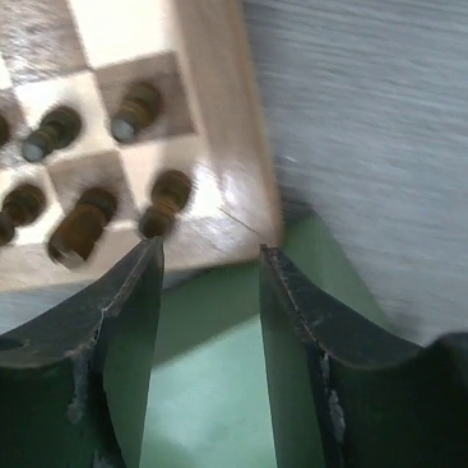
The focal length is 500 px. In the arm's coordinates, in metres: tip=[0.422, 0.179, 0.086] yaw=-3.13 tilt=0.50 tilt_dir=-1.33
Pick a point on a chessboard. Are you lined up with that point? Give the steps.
Chessboard: pixel (21, 4)
Where the gripper would land: (224, 201)
Offset right in the image ≈ -0.068 m
Offset up in the image ≈ 0.070 m
Image right, in the arm's axes = (cos(yaw), sin(yaw)) = (cos(-3.13), sin(-3.13)) = (-1.000, -0.012)
Image up, in the arm's axes = (-sin(yaw), cos(yaw)) = (0.012, -1.000)
Move = offset right × image right + offset up × image up = -0.068 × (-1.000, -0.012) + 0.070 × (0.012, -1.000) = (0.069, -0.069) m
New position = tip + move = (0.422, 0.179) + (0.069, -0.069) = (0.491, 0.110) m
Distance to move = √(0.069² + (-0.069)²) = 0.098 m
Lined up (within 0.02 m)? 0.098 ≥ 0.02, so no
